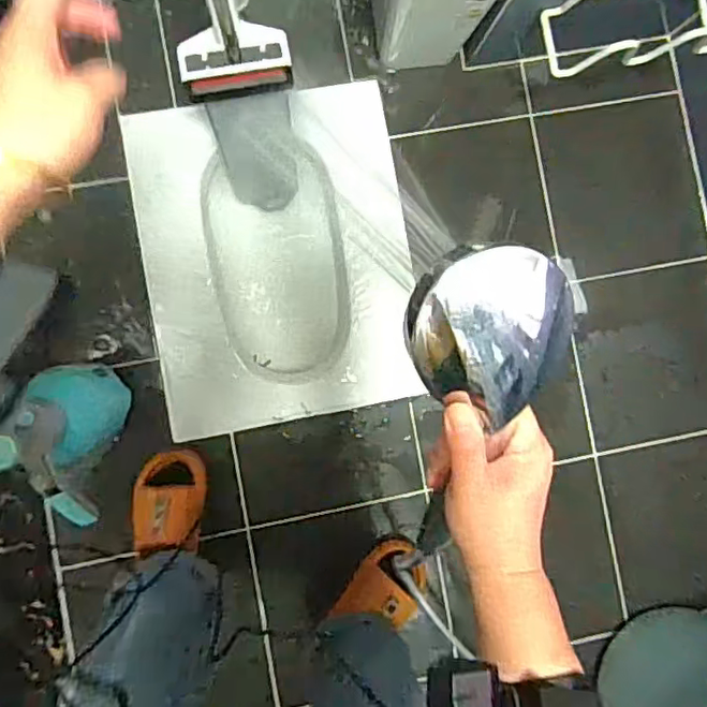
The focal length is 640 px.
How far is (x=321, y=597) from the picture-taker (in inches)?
48.09

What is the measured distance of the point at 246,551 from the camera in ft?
3.504

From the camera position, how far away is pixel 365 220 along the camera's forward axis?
1096 millimetres

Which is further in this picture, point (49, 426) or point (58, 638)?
point (58, 638)

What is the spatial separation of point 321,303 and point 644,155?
0.644m

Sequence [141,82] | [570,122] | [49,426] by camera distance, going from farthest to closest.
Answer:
[570,122] > [141,82] > [49,426]

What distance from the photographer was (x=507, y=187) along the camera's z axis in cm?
136.8

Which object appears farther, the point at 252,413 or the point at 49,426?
the point at 252,413

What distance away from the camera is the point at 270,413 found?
1074 mm

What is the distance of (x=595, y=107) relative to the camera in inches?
43.72

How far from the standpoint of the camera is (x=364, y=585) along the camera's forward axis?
1043mm

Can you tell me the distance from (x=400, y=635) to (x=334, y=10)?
3.300ft

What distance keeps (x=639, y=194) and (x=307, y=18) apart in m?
0.683

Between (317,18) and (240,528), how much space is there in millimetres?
863

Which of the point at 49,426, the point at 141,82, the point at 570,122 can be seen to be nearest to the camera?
the point at 49,426

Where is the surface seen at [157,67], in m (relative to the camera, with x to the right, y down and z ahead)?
(-0.328, -0.480, 1.021)

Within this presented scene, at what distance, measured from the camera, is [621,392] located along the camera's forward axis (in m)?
1.125

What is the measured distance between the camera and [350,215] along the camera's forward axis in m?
1.101

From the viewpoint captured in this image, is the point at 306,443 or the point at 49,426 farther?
the point at 306,443

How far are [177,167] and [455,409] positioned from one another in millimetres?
822

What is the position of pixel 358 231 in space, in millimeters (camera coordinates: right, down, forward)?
(10, -219, 1107)

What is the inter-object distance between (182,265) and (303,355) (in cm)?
26.9

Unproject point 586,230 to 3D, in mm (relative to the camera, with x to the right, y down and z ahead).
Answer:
(457, -245, 1217)
